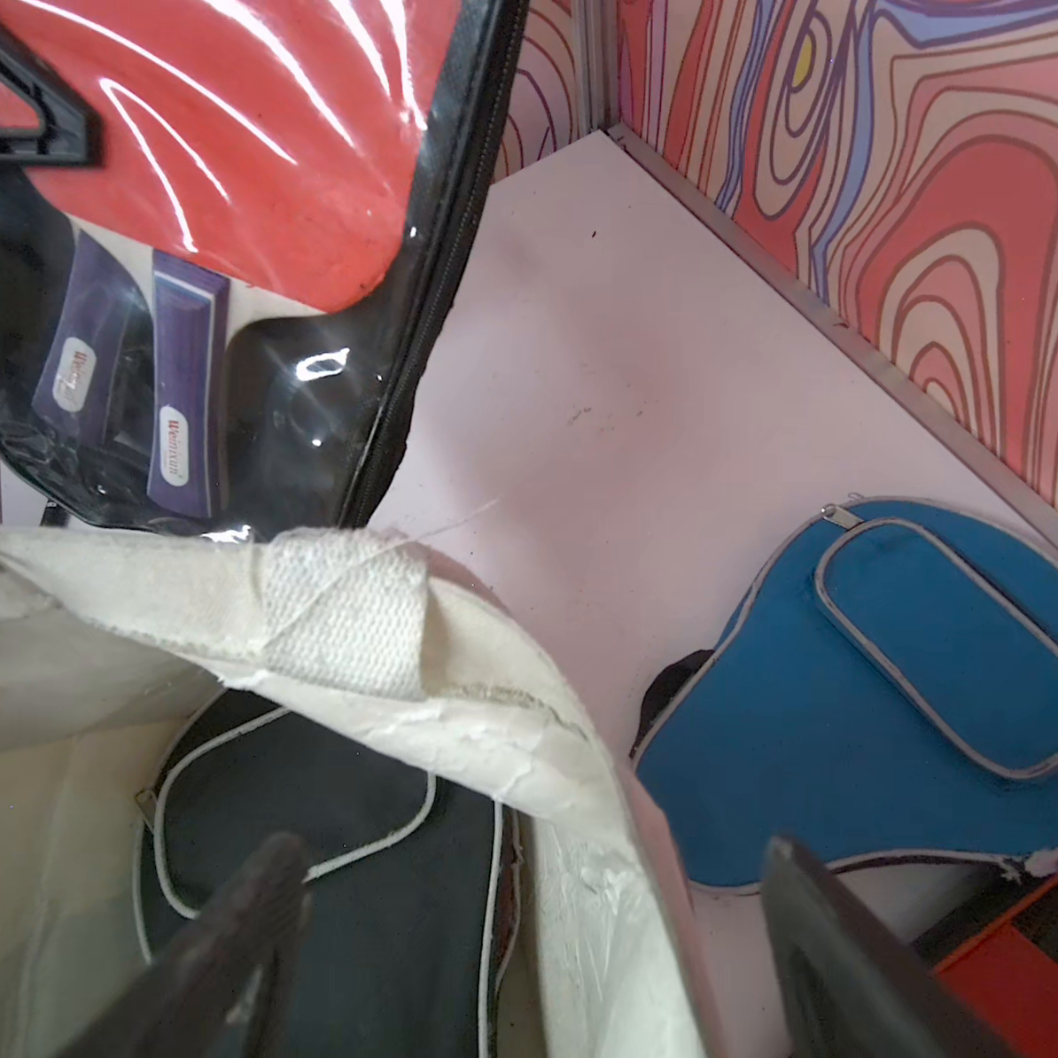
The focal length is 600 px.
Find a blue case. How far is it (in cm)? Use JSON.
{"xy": [906, 714], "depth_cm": 33.6}
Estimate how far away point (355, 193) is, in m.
0.193
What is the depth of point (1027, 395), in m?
0.410
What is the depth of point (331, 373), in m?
0.221
